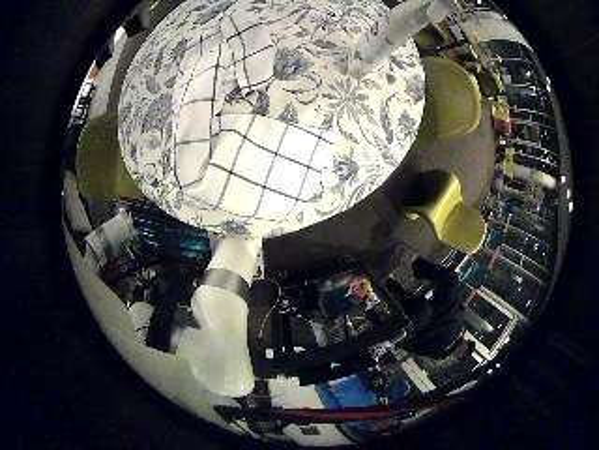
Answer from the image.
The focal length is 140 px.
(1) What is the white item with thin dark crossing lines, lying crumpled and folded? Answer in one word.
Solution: Cloth
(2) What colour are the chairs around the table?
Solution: The chairs are a yellowish green.
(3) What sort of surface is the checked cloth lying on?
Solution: It is lying on a round table with a floral covering.
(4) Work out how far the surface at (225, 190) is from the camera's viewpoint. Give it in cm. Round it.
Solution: 17 cm
